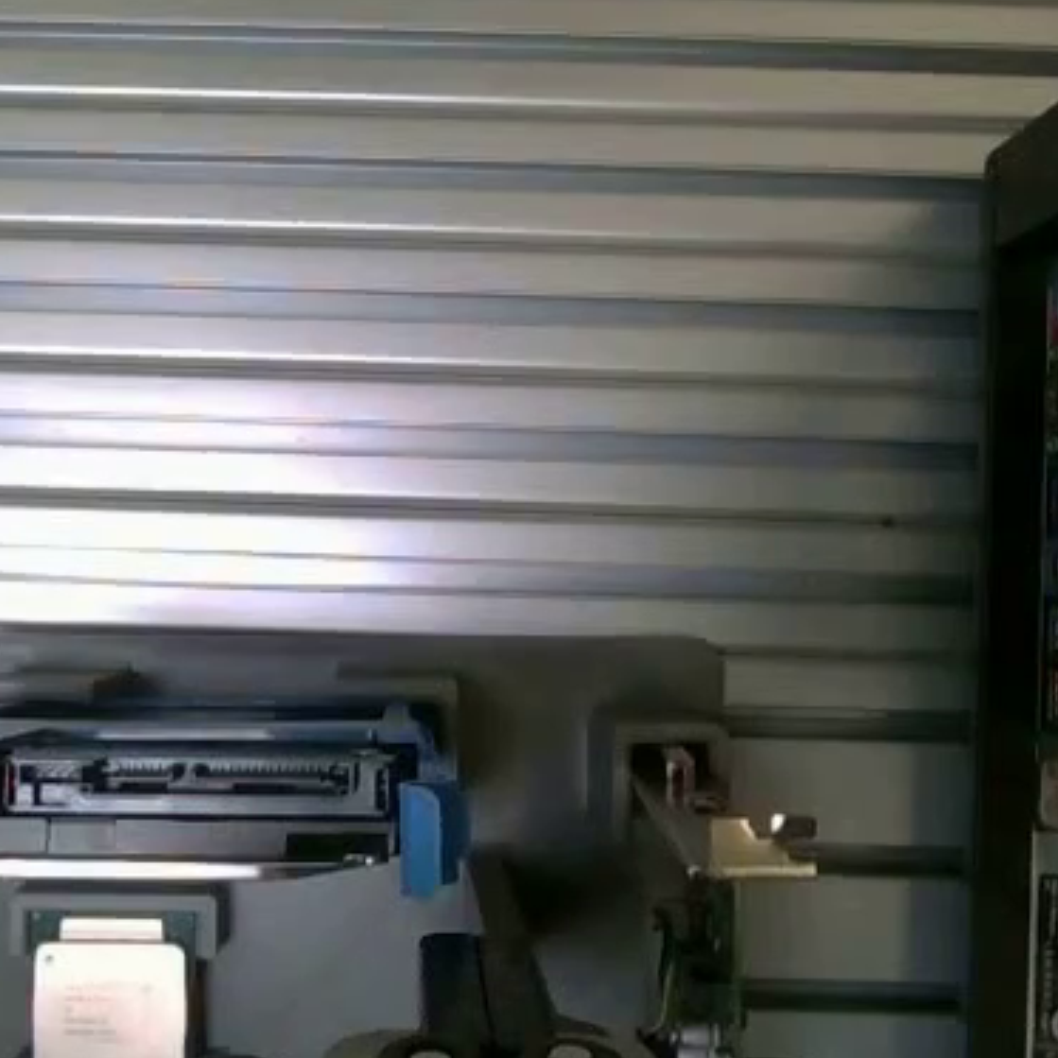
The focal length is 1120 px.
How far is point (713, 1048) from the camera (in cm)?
25.0
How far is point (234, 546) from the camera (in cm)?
33.2
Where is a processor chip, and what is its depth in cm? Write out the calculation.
Pixel: (109, 1002)
Endpoints: (32, 1019), (185, 1019)
Size in pixels = 185 - 32 = 153 px
Real size ≈ 4.2 cm
Depth = focal length · real size / size in pixels = 1120 · 4.2 / 153 = 30.7 cm
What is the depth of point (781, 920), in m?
0.326
